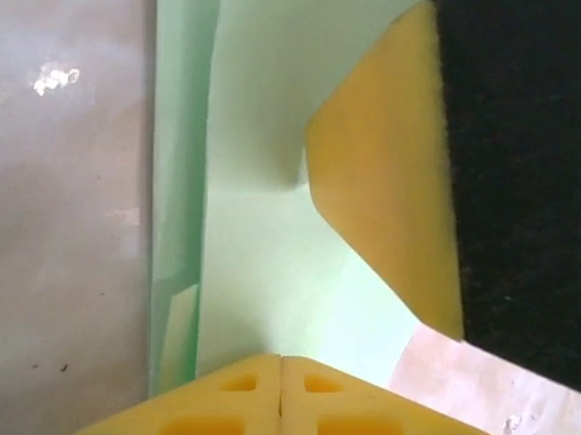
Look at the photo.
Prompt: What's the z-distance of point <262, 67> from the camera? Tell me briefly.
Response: 9.6cm from the camera.

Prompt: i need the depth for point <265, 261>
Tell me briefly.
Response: 10.2cm.

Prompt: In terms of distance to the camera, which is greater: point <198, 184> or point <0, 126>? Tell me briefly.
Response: Farther: point <198, 184>

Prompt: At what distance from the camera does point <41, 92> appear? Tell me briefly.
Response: Roughly 7.3cm.

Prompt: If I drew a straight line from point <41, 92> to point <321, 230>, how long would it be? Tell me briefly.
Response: About 5.7cm.

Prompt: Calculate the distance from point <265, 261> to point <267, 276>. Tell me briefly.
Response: Straight line: 0.3cm.

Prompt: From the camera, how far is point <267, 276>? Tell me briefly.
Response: Maybe 10.3cm.

